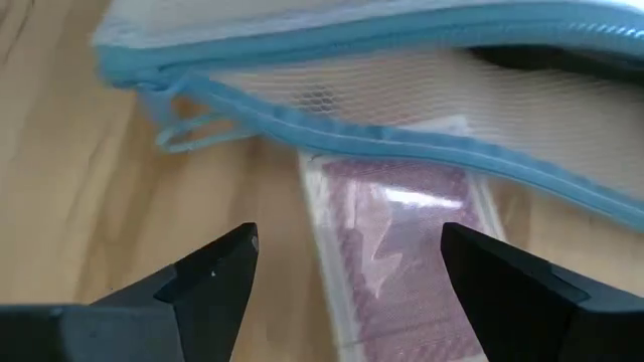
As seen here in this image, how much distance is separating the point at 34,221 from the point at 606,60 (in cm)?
23.8

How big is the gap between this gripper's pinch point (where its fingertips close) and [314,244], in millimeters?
23

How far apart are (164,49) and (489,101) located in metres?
0.125

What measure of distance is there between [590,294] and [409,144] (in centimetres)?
7.3

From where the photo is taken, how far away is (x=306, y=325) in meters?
0.121

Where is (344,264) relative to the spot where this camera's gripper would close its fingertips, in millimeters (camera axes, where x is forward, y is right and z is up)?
(16, -2, -13)

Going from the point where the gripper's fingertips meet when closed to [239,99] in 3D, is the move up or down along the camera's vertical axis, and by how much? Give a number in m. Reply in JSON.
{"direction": "up", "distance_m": 0.048}

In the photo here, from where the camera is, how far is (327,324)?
0.396ft

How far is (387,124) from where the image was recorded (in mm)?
134

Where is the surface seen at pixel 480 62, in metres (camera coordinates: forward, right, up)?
(0.142, 0.070, 0.052)

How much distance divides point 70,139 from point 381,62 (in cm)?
13.5

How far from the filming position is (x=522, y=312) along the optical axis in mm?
70

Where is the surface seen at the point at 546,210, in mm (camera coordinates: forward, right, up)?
(132, 92, -11)

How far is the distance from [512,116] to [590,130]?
0.033m

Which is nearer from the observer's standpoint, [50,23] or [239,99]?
[239,99]

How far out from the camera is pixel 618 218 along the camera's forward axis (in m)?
0.130

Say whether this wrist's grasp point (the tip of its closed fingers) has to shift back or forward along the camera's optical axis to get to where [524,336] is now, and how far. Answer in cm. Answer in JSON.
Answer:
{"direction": "back", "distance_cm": 3.9}

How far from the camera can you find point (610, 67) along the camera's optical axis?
13.5 cm

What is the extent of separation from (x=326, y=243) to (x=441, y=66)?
9.0 centimetres

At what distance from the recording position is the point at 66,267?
123 mm

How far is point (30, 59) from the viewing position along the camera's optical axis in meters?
0.143

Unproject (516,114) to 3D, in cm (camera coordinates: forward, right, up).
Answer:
(13.7, 8.3, 2.9)

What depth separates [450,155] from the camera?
0.408ft
